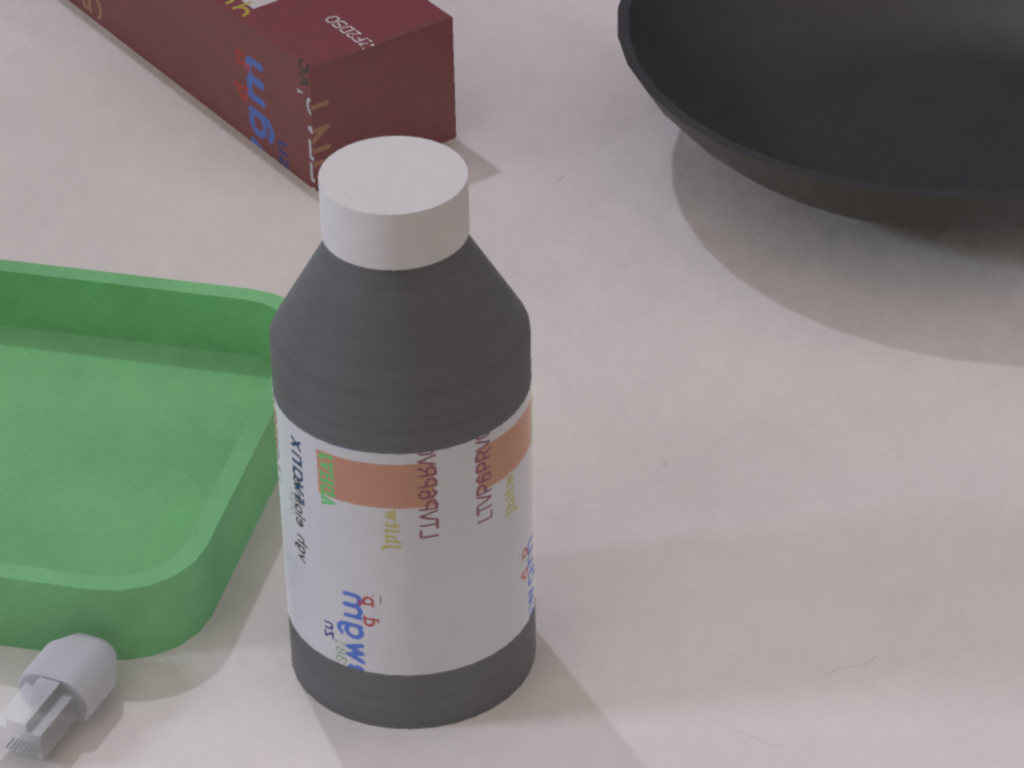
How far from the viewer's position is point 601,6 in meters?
1.002

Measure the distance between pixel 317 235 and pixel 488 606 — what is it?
19.8 centimetres

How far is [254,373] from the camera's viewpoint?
848 mm

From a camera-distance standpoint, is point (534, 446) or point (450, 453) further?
point (534, 446)

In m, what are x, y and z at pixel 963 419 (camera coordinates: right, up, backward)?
(0.108, -0.008, -0.833)

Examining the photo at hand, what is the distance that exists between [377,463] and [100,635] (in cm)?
9.3

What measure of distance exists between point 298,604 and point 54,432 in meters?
0.115

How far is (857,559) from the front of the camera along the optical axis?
78.9cm

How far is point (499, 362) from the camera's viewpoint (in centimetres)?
70.3

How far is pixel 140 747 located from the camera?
74.0cm

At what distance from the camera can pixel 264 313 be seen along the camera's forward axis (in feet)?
2.774

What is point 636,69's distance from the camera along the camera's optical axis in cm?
90.0

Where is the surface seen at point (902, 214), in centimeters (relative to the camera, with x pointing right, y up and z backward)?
(9.7, 4.2, -86.1)

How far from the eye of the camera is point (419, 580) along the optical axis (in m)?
0.721

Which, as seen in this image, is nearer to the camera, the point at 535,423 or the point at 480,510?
the point at 480,510

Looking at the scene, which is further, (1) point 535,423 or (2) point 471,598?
(1) point 535,423

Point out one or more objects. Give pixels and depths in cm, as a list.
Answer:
- bottle (404, 449): 70.1 cm

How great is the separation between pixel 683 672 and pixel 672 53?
0.771 ft
